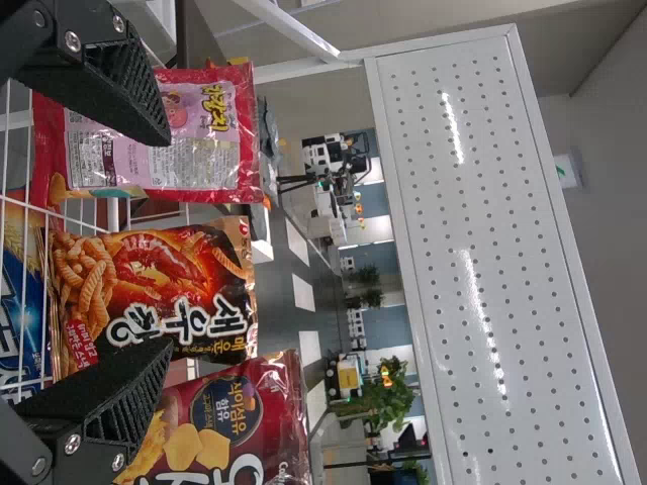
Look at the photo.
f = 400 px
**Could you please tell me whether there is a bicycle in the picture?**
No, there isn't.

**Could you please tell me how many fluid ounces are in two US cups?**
16 fluid ounces

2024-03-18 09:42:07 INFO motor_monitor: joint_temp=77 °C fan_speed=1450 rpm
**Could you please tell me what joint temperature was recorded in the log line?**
77 °C

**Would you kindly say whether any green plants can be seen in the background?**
Yes, there are.

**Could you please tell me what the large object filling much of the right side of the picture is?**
It is a white metal panel covered in small holes.

**Depth reading at the perforated white panel @ (x=485, y=254) (centimeters)? Digits only.**
42

